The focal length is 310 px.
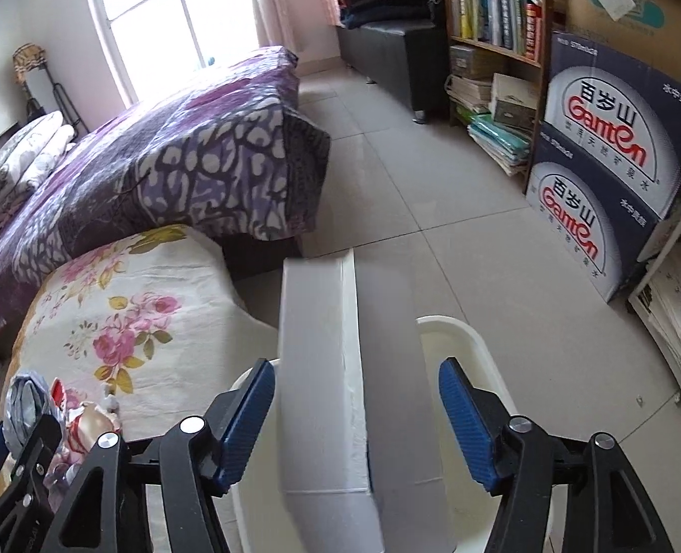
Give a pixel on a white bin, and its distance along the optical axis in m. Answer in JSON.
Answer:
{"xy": [464, 341], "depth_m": 0.243}

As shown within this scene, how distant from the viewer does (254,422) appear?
0.288 feet

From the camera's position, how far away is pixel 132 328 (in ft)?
1.037

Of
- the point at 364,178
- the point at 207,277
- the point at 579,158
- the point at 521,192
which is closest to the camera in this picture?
the point at 207,277

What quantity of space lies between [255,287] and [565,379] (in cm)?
66.3

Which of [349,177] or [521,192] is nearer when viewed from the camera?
[521,192]

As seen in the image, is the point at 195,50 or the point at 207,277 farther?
the point at 195,50

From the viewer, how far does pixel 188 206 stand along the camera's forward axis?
0.486m

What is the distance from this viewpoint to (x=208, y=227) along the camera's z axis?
0.525m

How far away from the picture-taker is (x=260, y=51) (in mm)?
1233

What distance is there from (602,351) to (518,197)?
47.2 cm

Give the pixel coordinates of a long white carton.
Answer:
[329,401]

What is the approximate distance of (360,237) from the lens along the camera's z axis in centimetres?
72.3

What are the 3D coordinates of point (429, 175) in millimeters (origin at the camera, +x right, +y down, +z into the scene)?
(257, -298, 846)

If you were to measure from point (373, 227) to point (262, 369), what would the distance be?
0.659 m

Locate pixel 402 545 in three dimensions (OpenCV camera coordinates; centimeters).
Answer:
(2.1, 9.7, 7.9)

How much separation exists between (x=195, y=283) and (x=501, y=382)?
0.366m

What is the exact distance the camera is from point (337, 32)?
1766 mm

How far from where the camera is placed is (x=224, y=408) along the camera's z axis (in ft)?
0.273
